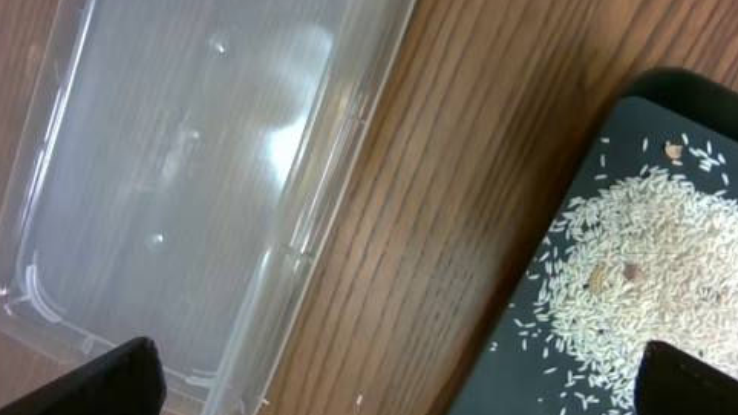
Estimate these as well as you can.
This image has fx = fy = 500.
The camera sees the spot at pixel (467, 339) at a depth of 29 cm.
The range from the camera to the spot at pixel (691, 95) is 24 cm.
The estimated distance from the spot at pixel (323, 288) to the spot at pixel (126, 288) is 12 cm.
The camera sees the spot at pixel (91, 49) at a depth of 29 cm.
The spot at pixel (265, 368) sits 31 cm from the camera.
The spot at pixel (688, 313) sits 26 cm from the camera.
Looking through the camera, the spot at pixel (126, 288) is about 31 cm away.
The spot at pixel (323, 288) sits 29 cm from the camera.
